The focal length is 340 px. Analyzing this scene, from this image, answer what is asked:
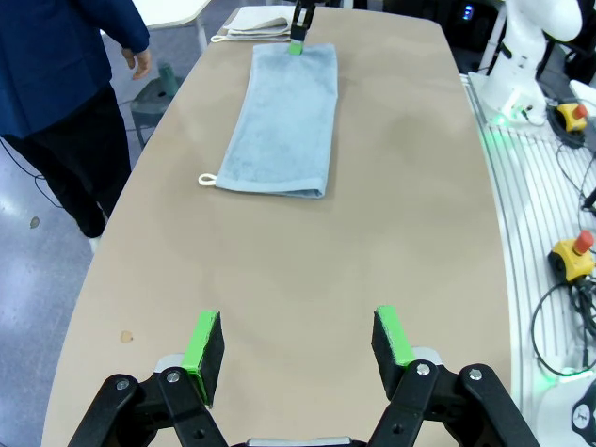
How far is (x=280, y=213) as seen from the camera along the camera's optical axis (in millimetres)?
478

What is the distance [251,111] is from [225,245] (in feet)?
0.888

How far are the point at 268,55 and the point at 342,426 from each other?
0.691 metres

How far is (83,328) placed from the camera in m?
0.389

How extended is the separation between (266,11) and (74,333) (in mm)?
855

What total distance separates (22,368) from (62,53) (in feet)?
4.697

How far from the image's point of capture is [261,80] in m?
0.640

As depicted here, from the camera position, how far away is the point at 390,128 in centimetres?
56.5

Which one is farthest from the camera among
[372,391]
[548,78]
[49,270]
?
[548,78]

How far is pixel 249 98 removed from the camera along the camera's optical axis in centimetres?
61.5

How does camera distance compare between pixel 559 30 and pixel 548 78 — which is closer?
pixel 559 30

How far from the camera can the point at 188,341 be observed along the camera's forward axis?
0.386 meters

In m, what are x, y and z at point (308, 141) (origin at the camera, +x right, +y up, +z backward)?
(0.017, 0.134, -0.549)

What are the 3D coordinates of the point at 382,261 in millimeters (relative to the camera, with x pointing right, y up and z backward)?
(111, -49, -436)

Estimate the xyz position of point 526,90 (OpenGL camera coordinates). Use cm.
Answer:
(60.2, 35.3, -70.9)

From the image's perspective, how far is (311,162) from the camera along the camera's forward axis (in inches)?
20.65

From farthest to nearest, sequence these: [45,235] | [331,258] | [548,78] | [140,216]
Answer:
[548,78] → [45,235] → [140,216] → [331,258]

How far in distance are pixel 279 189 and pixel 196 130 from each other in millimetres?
210

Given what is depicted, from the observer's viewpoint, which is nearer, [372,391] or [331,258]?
[372,391]

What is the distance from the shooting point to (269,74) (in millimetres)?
647

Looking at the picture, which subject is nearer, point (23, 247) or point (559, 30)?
point (559, 30)

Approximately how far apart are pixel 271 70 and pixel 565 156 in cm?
81.2

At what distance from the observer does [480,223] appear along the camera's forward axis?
1.517ft
